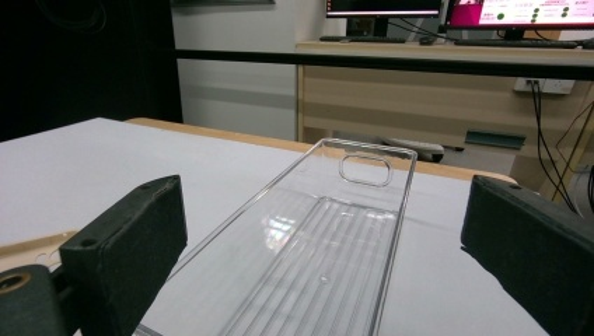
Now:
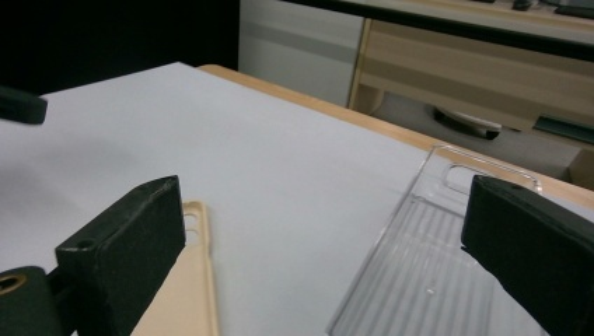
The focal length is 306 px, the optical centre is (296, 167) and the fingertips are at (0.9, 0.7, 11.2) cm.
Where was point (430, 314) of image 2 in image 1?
[321, 299]
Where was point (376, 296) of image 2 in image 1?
[263, 292]
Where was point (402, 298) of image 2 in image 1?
[292, 288]
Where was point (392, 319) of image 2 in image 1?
[278, 310]
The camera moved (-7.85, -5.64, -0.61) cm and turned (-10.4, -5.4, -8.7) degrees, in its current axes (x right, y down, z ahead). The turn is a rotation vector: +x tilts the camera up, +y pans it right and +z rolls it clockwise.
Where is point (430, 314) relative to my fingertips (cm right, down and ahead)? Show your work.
Match in image 1: (321, 299)
Lens distortion: small
With the camera's turn undone = (321, 299) rotated by (10.4, 5.4, 8.7) degrees = (333, 243)
Disparity in x = 333 - 430 = -97 px
Pixels from centre = 333 - 296 = 37 px
Depth = (focal length * move right - pixels from centre * move ahead) / disparity = (306 * (-7.85) - 37 * (-0.61)) / (-97) = (-2402.1 - (-22.57)) / (-97) = -2379.53 / (-97) = 24.5 cm
Right of the camera ≈ 10.9 cm
Down from the camera ≈ 11.9 cm
Offset = (right, down, depth) - fingertips = (10.9, 11.9, 24.5) - (0.9, 0.7, 11.2) = (10.0, 11.2, 13.3) cm
Between the fingers? no
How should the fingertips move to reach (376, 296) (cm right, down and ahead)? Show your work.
Match in image 1: (263, 292)
Lens distortion: small
With the camera's turn undone = (263, 292) rotated by (10.4, 5.4, 8.7) degrees = (280, 227)
Disparity in x = 280 - 376 = -96 px
Pixels from centre = 280 - 296 = -16 px
Depth = (focal length * move right - pixels from centre * move ahead) / disparity = (306 * (-7.85) - (-16) * (-0.61)) / (-96) = (-2402.1 - 9.76) / (-96) = -2411.86 / (-96) = 25.1 cm
Right of the camera = (x - centre x) * depth / focal length = (376 - 296) * 25.1 / 306 = 6.6 cm
Down from the camera = (y - centre y) * depth / focal length = (296 - 167) * 25.1 / 306 = 10.6 cm
Offset = (right, down, depth) - fingertips = (6.6, 10.6, 25.1) - (0.9, 0.7, 11.2) = (5.7, 9.9, 13.9) cm
Between the fingers? no
